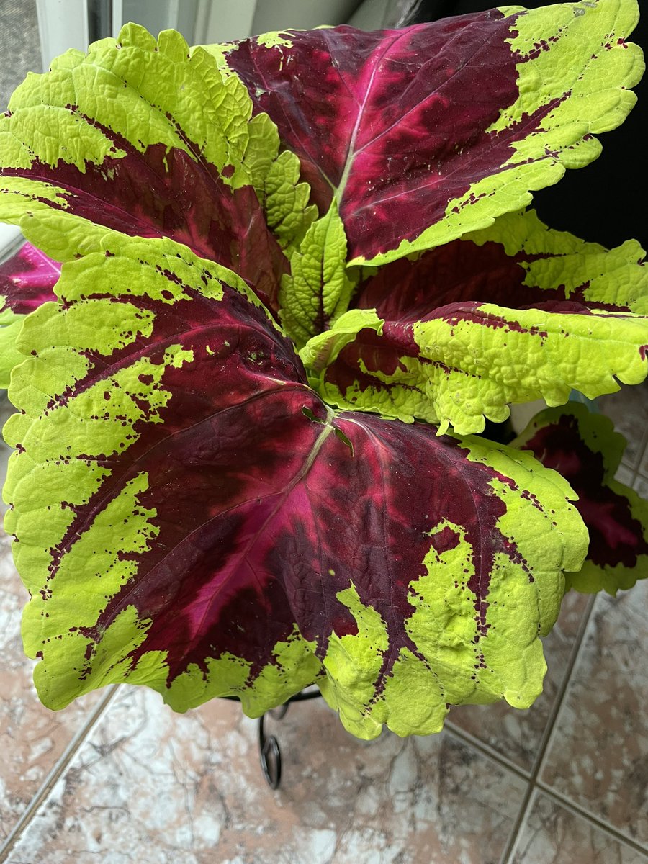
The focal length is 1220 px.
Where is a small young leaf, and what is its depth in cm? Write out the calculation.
Pixel: (317, 281)
Opposite edges: (299, 346), (334, 203)
Size in pixels = sqrt((334 - 299)**2 + (346 - 203)**2) = 147 px
Actual size ~ 5.0 cm
Depth = focal length * actual size / size in pixels = 1220 * 5.0 / 147 = 41.5 cm
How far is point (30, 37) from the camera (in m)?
0.54
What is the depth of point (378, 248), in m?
0.40
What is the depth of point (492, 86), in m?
0.39
